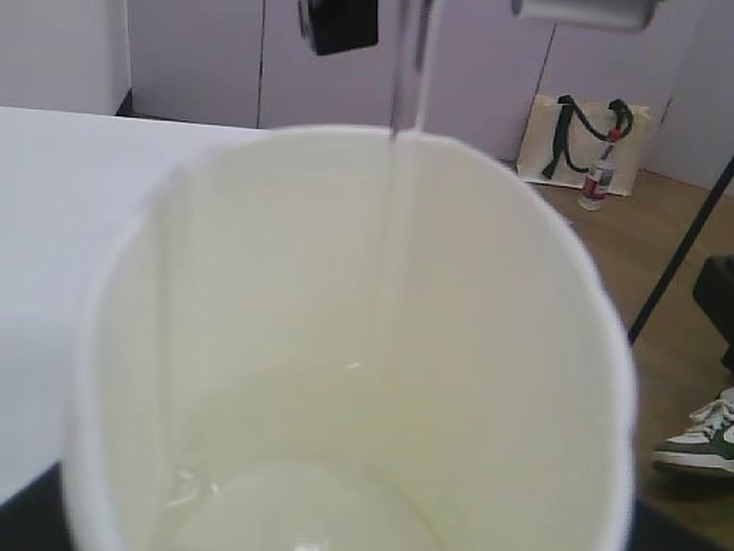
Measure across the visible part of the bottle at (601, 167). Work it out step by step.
Physical size ≈ 25.4 cm
Opposite edges: (588, 208), (615, 129)
Apparent size = √((615 - 588)² + (208 - 129)²) = 83 px
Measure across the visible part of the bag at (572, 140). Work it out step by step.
Physical size ≈ 35.3 cm
Opposite edges: (524, 133), (641, 150)
Apparent size = √((641 - 524)² + (150 - 133)²) = 118 px
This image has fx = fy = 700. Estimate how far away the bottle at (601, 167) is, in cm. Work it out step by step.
Distance from the camera = focal length · physical size / apparent size = 700 · 25.4 / 83 = 214.2 cm
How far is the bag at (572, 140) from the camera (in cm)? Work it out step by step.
Distance from the camera = focal length · physical size / apparent size = 700 · 35.3 / 118 = 209.4 cm
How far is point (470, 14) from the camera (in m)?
1.966
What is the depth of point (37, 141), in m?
0.433
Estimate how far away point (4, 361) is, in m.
0.270
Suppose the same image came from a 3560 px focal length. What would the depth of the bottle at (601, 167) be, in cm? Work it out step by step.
Distance from the camera = focal length · physical size / apparent size = 3560 · 25.4 / 83 = 1089.4 cm
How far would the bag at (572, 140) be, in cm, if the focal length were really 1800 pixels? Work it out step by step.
Distance from the camera = focal length · physical size / apparent size = 1800 · 35.3 / 118 = 538.5 cm
